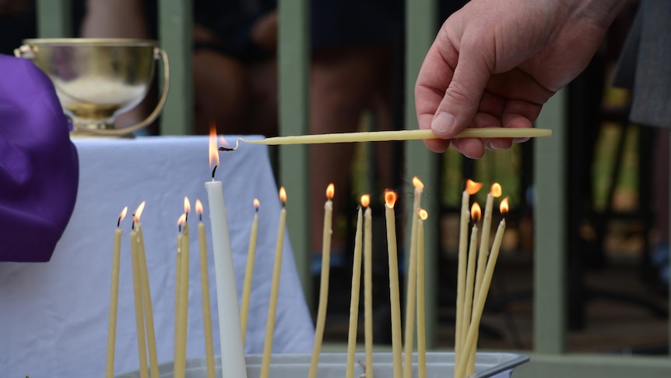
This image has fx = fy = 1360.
* **farther from lens, the thin yellow candle near (x=400, y=136) or pixel (x=651, y=99):** pixel (x=651, y=99)
* **direct distance pixel (x=552, y=78)–the thin yellow candle near (x=400, y=136):** 37 centimetres
* **the brass bowl depth:** 135 centimetres
